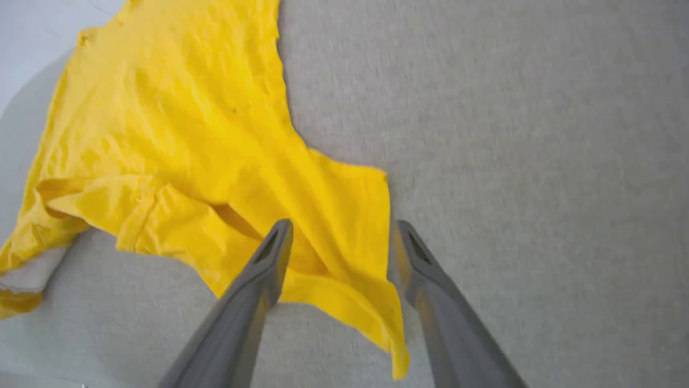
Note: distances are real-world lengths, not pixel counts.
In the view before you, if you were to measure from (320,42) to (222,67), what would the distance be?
0.087 metres

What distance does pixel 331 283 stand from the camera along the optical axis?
14.9 cm

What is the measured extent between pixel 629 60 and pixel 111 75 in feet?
1.434

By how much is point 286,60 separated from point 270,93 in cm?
3.1

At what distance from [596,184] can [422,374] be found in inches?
5.19

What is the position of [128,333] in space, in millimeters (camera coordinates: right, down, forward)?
(-181, 120, 217)

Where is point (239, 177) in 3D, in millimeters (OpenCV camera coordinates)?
(-70, -10, 180)

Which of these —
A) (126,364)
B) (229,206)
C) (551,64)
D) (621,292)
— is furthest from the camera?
(126,364)

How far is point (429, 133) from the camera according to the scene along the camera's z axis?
0.156 m

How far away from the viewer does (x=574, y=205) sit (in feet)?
0.423

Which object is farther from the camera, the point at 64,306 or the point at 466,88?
the point at 64,306

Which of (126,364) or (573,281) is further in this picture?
(126,364)

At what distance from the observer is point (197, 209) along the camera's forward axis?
0.177m

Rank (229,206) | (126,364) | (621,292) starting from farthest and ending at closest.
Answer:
(126,364) > (229,206) > (621,292)

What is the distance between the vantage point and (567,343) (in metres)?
0.120

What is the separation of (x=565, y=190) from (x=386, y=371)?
0.445 feet

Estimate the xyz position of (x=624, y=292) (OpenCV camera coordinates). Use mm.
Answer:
(131, 47, 117)

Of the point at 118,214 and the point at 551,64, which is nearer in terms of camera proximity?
the point at 551,64

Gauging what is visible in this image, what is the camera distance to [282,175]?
171 millimetres

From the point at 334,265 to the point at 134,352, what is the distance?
0.669ft

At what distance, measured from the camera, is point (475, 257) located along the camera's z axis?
0.139m

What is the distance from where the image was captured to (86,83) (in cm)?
30.3

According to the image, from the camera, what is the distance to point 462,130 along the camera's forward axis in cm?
15.1
